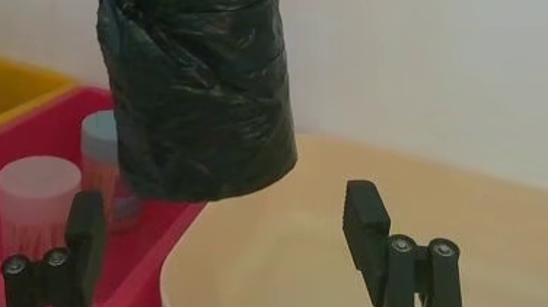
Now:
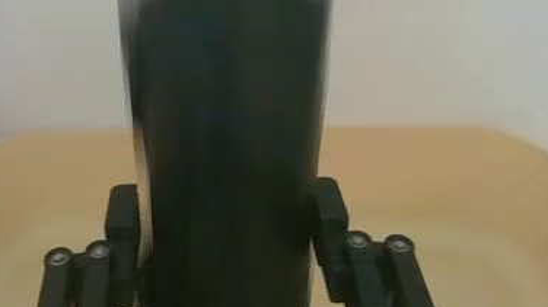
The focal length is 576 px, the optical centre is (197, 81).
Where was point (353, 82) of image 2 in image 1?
out of view
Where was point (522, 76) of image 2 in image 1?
out of view
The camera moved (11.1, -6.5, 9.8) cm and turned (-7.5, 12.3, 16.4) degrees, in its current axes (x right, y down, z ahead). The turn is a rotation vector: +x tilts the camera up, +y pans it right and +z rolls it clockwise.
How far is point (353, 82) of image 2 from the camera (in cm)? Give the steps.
Match in image 1: out of view, so can't triangulate
Estimated depth ≈ 34.9 cm
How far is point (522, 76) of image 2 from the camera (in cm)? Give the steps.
Match in image 1: out of view, so can't triangulate
Estimated depth ≈ 33.9 cm
